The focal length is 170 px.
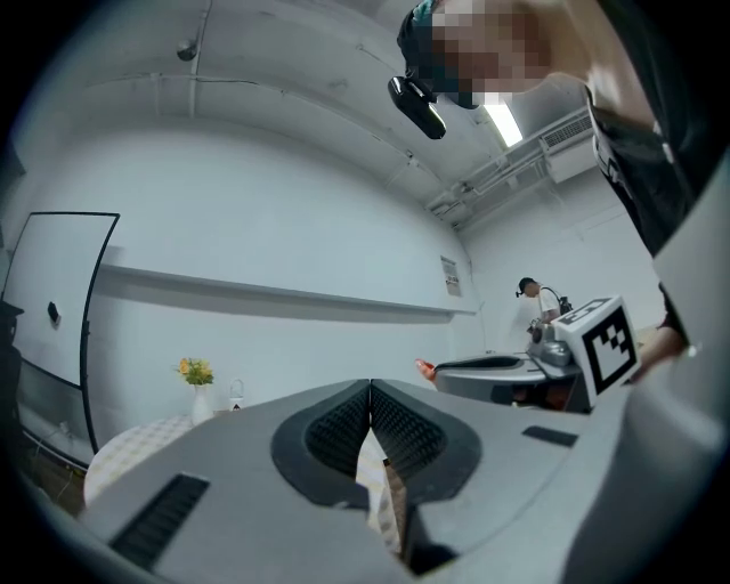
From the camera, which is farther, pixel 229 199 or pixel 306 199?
pixel 306 199

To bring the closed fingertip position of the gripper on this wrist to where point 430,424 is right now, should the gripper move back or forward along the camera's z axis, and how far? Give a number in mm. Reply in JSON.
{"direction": "back", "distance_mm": 47}

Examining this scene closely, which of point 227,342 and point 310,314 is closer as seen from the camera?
point 227,342

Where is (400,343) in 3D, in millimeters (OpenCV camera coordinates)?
(307, 463, 1495)

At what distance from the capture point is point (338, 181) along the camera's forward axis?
1.469 m

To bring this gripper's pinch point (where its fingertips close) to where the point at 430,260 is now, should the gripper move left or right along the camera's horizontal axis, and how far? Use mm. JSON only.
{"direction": "right", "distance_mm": 729}

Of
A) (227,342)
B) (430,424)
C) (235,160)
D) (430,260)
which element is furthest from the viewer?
(430,260)

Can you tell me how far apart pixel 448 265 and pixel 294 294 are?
1.919 meters

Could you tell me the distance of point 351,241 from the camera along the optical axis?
4.422 feet

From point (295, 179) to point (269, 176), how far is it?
8.47 inches

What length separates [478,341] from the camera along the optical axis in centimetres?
210.4

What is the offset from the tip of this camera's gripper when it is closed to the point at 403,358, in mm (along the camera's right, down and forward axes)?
(317, 540, 1353)

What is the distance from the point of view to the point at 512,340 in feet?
5.865

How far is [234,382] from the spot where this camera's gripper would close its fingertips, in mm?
951

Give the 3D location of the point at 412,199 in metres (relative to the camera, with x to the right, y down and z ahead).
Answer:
(0.622, -1.280, 2.141)

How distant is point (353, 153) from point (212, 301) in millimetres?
1915

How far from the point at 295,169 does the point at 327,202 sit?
438mm

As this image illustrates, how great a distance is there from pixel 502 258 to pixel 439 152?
1.648 meters

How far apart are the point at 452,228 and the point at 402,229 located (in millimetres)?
1383

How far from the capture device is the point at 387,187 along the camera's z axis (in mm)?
1874

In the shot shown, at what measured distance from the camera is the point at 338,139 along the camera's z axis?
1422mm

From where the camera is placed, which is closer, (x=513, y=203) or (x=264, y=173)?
(x=264, y=173)

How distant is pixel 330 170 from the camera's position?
57.50 inches

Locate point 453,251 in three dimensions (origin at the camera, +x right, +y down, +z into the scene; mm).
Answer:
(1267, -601, 2327)

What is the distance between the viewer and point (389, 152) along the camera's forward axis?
158.1cm

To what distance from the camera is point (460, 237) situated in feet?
8.661

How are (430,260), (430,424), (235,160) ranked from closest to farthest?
(430,424)
(235,160)
(430,260)
